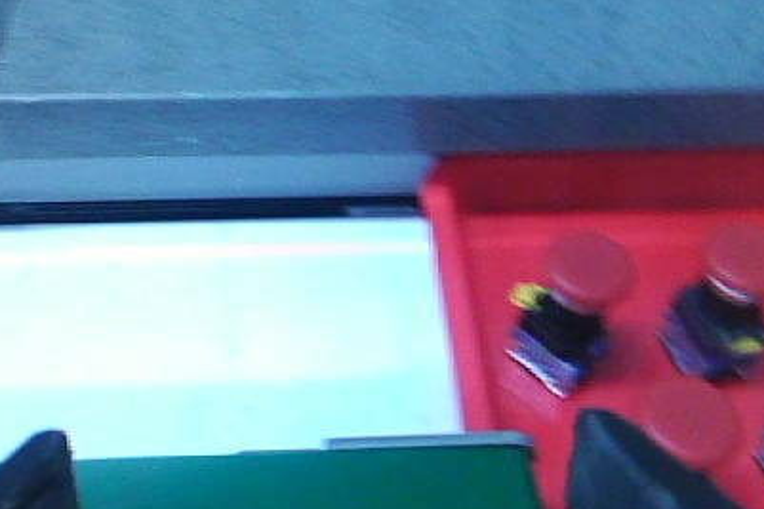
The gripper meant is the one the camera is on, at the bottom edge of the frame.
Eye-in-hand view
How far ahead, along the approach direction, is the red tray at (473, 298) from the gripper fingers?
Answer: Ignoring sideways offset, the red tray at (473, 298) is ahead of the fingertips along the approach axis by 32.2 centimetres.
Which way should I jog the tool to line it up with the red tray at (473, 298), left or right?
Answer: Aligning the TCP with the red tray at (473, 298) requires a shift to the right.
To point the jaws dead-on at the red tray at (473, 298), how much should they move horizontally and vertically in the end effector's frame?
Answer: The in-plane displacement from the gripper axis to the red tray at (473, 298) amounts to 7.3 centimetres to the right and 11.9 centimetres down.
